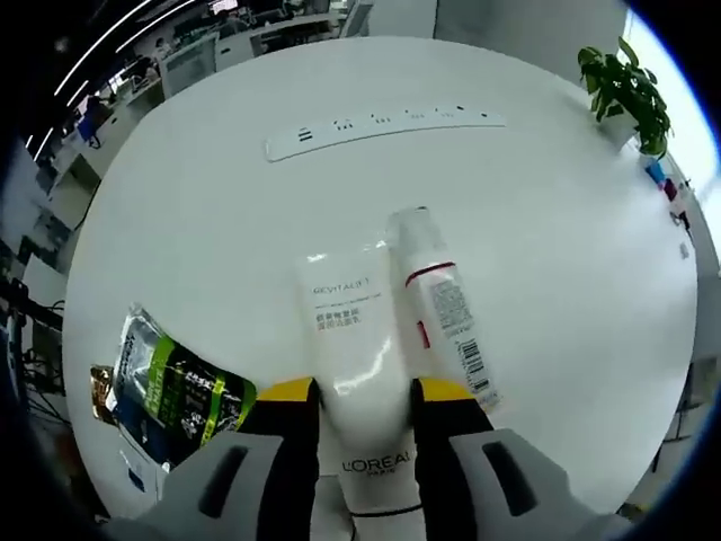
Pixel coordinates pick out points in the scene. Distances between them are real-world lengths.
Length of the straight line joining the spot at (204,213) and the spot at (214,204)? Estimated: 1.3 centimetres.
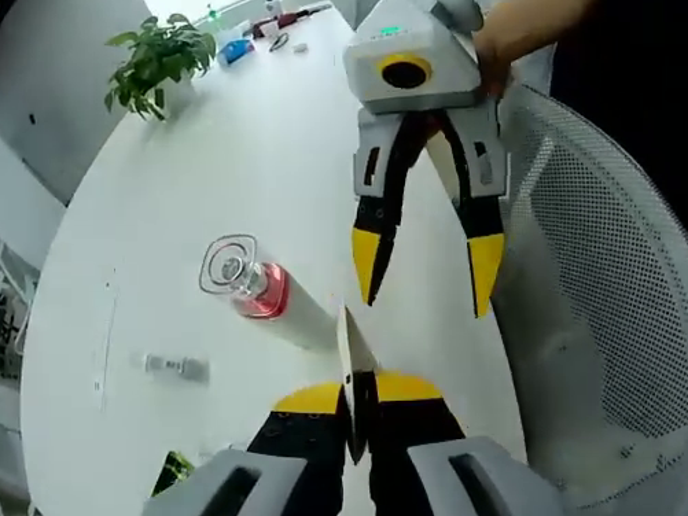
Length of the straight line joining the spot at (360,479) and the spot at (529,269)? Estimated: 27.4 centimetres.
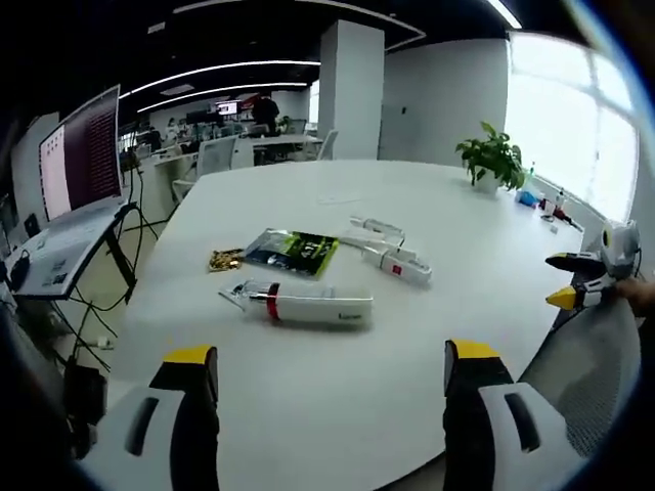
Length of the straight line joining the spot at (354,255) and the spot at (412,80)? Estimated: 365.7 centimetres.
